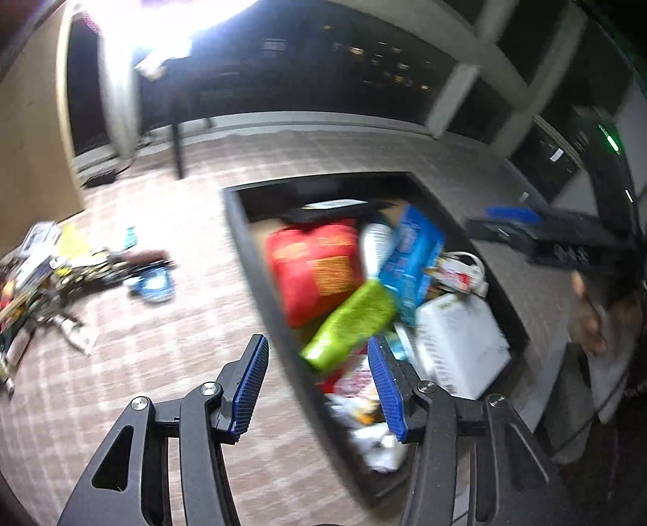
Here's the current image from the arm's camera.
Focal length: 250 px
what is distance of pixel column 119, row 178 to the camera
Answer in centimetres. 29.0 centimetres
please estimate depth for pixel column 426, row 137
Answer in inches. 27.0 inches
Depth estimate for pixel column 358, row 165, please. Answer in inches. 17.6 inches
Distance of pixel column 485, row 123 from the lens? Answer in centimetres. 81.1 centimetres
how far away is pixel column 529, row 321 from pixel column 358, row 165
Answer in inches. 18.6 inches
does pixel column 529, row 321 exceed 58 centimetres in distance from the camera no
